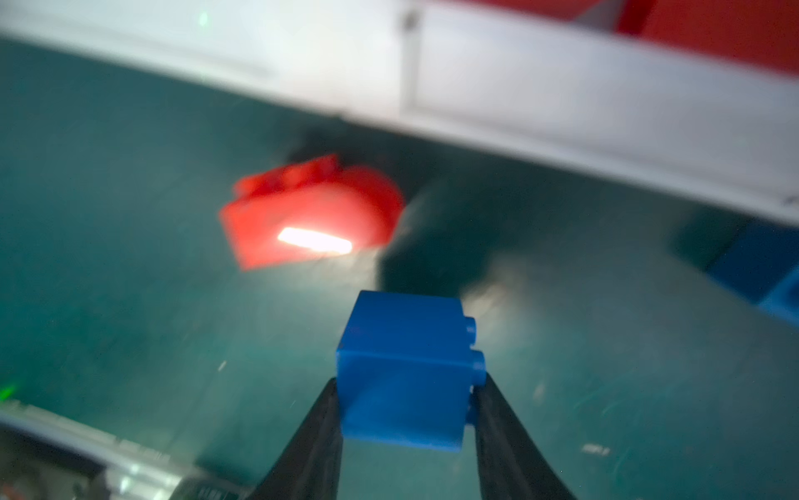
I want to know how far the blue lego at pixel (409, 365) is from the camera.
Answer: 0.078 metres
Measured side to side, is the blue lego at pixel (409, 365) larger than 0.06 metres? True or false?
Answer: false
